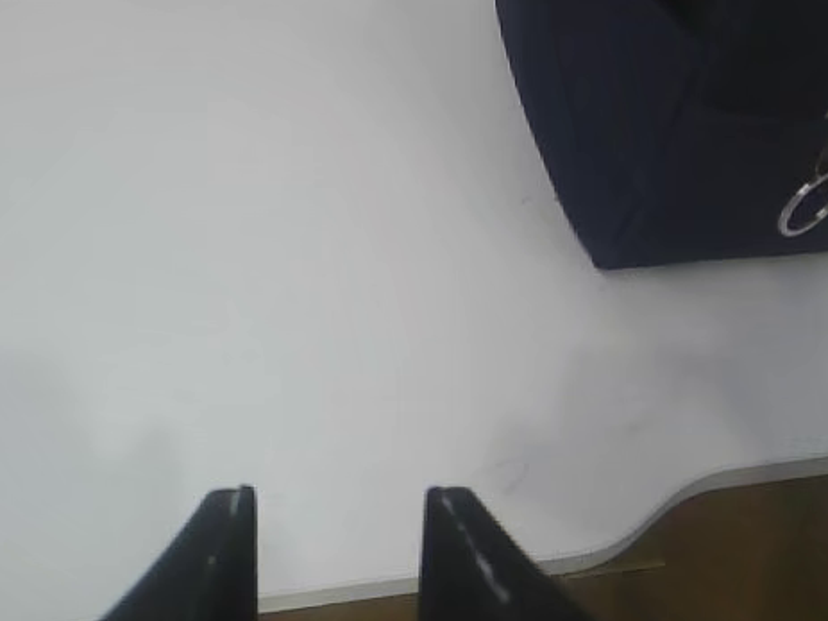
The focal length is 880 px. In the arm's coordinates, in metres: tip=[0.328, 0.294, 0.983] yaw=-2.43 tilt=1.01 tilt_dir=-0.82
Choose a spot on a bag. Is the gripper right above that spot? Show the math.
Bag: pixel (701, 61)
Where the gripper would land: below the image
Offset right in the image ≈ 0.115 m
Offset up in the image ≈ 0.195 m
Image right, in the arm's axes = (cos(yaw), sin(yaw)) = (cos(-2.43), sin(-2.43)) = (-0.757, -0.653)
Image up, in the arm's axes = (-sin(yaw), cos(yaw)) = (0.653, -0.757)
Move = offset right * image right + offset up * image up = 0.115 * (-0.757, -0.653) + 0.195 * (0.653, -0.757) = (0.040, -0.223) m
Target = tip + move = (0.328, 0.294) + (0.040, -0.223) = (0.368, 0.071) m
Distance to move = sqrt(0.040^2 + (-0.223)^2) = 0.227 m
Lined up (within 0.02 m)? 0.227 >= 0.02, so no
